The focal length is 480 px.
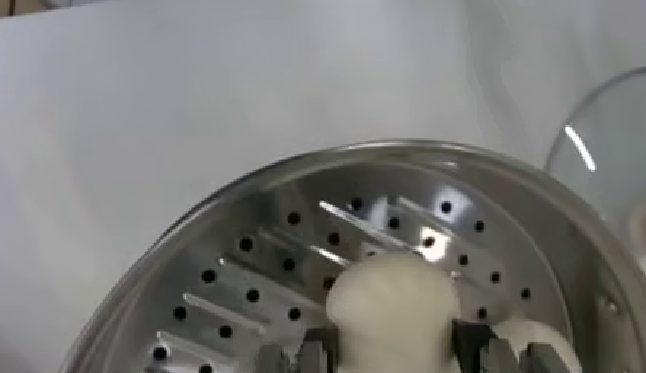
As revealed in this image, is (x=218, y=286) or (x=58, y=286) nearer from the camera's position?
(x=218, y=286)

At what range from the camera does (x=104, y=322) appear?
0.569 feet

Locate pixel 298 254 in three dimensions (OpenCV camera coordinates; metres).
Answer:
(-0.012, 0.037, 0.259)

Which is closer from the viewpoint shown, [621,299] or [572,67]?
[621,299]

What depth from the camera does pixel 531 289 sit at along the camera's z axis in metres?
0.284

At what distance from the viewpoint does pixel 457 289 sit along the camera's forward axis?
0.277 metres

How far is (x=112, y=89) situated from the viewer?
0.385 meters

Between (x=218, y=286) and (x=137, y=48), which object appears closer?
(x=218, y=286)

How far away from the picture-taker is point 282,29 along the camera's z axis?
408 mm

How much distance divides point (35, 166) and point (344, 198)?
0.249 m

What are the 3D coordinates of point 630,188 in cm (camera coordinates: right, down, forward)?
(32.2, 0.1, 46.9)

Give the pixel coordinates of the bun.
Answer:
(393, 305)

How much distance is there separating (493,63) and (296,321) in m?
0.316

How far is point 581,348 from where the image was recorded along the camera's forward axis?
11.00 inches

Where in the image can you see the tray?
[243, 312]

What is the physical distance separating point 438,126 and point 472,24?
0.326 feet

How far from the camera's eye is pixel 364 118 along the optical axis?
0.421 metres

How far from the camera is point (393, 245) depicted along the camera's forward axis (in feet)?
0.882

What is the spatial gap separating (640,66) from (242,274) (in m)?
0.465
